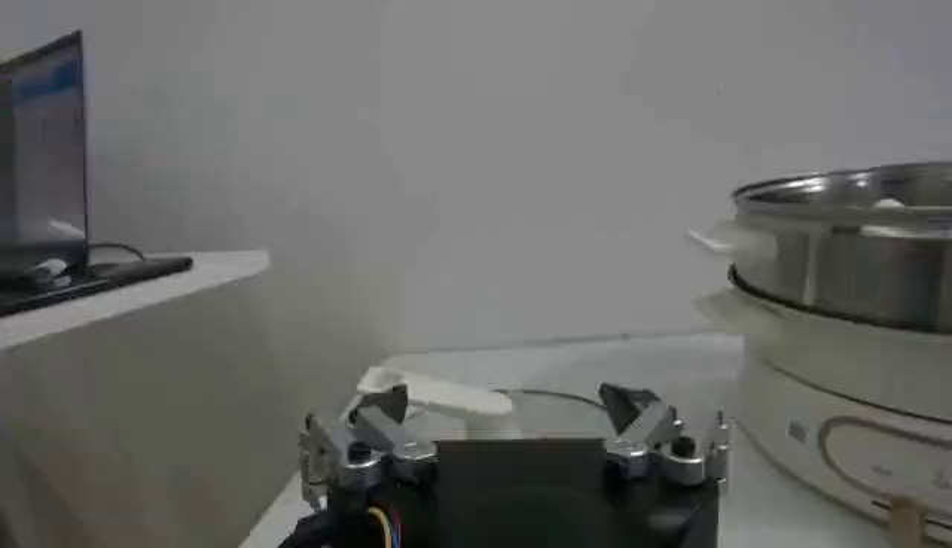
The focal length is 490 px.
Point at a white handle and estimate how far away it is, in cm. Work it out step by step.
Location: (729, 240)
Endpoints: (688, 232), (776, 245)
Size in the image = √((776 - 688)² + (245 - 232)²) = 89 px
Physical size ≈ 6.9 cm
Distance = focal length × physical size / size in the image = 490 × 6.9 / 89 = 38.0 cm
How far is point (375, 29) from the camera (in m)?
0.676
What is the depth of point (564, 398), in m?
0.587
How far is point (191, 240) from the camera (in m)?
0.805
